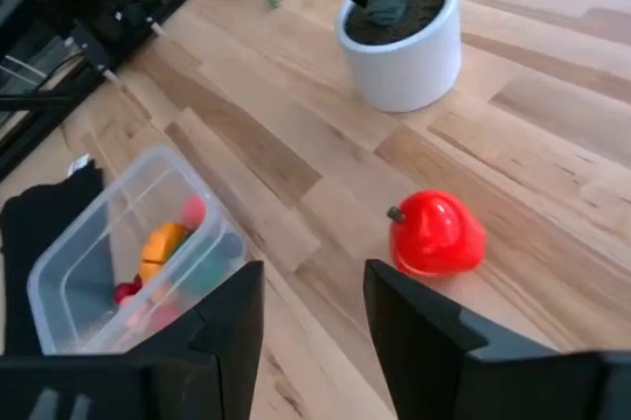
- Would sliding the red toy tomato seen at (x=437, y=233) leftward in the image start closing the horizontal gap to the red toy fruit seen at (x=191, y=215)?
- Yes
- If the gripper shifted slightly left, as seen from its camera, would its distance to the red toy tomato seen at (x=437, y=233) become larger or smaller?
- Larger
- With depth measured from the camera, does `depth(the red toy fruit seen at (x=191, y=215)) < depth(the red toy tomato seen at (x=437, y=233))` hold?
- No
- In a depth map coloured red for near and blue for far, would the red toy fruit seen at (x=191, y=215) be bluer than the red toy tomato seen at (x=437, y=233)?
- Yes
